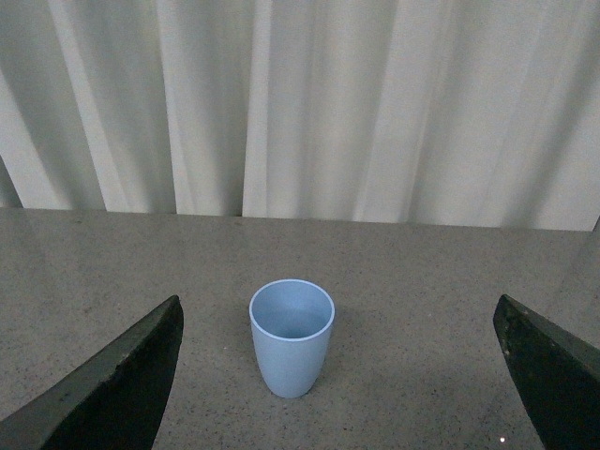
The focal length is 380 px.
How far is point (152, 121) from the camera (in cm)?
62.4
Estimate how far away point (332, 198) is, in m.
0.68
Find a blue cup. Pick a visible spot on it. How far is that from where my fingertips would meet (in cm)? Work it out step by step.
Where the fingertips would meet: at (332, 309), depth ≈ 10.2 cm
Blue cup: at (292, 311), depth ≈ 39.4 cm
Forward = object depth - fingertip depth = 39.4 - 10.2 = 29.2 cm
Right of the fingertips ≈ -1.6 cm
Down from the fingertips ≈ 6.4 cm
Straight-line distance = √(forward² + right² + down²) = √(29.2² + (-1.6)² + 6.4²) = 29.9 cm
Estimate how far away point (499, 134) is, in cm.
58.0
